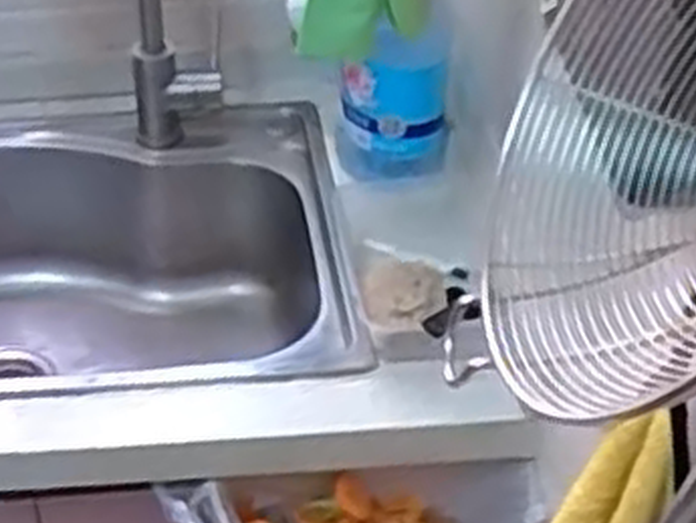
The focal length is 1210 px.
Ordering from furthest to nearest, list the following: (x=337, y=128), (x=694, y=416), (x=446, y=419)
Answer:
1. (x=337, y=128)
2. (x=446, y=419)
3. (x=694, y=416)

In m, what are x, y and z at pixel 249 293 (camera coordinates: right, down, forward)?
(-0.108, 0.035, 1.324)

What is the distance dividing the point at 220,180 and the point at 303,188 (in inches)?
3.73

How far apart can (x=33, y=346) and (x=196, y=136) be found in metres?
0.301

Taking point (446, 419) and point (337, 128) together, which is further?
point (337, 128)

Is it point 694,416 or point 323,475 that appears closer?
point 694,416

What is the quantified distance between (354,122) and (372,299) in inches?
10.28

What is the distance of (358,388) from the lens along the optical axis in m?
1.020

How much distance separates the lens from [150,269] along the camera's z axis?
1.330 m

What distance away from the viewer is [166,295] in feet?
4.385

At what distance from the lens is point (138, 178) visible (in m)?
1.286

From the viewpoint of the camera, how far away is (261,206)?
1.287m

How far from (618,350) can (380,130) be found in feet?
2.736

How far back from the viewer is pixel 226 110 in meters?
1.311

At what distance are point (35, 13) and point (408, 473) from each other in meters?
0.606

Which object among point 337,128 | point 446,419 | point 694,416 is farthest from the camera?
point 337,128

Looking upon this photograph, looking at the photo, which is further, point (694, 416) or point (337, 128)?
point (337, 128)

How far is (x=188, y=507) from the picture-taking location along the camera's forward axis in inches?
38.88

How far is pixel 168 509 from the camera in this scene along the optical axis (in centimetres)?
99.5

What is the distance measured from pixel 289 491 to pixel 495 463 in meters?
0.177

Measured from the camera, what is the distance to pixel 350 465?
1017 millimetres

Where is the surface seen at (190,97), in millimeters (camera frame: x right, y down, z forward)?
(-163, -169, 1249)

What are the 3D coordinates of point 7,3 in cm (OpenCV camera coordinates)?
(-34.8, -26.5, 121.6)
